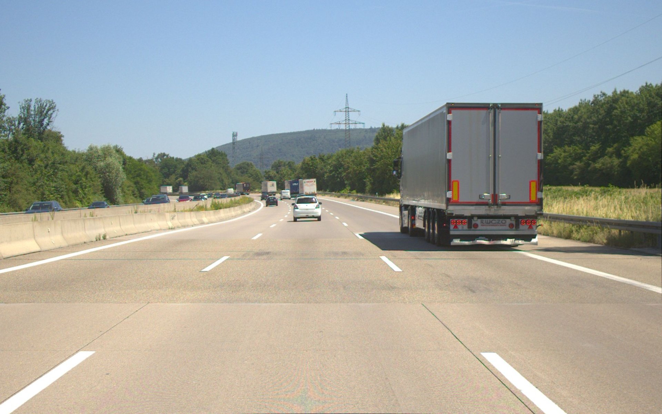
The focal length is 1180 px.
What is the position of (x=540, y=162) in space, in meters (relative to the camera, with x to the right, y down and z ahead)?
(5.47, -1.04, 30.50)

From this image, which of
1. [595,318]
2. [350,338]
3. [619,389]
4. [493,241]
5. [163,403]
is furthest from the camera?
[493,241]

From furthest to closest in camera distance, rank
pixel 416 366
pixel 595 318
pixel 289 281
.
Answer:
pixel 289 281, pixel 595 318, pixel 416 366

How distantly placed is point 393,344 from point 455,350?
76 centimetres

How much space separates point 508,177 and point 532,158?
0.80 meters

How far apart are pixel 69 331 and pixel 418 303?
539 centimetres

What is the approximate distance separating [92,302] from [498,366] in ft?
25.0

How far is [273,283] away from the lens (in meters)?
19.9

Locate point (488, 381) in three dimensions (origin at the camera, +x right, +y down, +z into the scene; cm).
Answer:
(130, 145, 967)

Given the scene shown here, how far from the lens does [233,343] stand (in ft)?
39.6

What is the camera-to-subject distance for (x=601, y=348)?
38.5 feet

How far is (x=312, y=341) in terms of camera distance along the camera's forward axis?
12.2 meters

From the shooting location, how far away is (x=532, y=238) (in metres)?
30.7

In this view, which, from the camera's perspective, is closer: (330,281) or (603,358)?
(603,358)

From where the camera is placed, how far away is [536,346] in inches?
469

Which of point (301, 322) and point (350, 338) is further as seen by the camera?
point (301, 322)

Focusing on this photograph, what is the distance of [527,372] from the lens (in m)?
10.1

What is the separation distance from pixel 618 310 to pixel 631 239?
1757 cm

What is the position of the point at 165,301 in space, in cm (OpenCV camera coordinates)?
(-231, 137, 1666)

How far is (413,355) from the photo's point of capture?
1109 centimetres

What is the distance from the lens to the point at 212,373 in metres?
9.97

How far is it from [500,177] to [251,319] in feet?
56.1

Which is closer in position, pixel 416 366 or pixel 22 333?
pixel 416 366
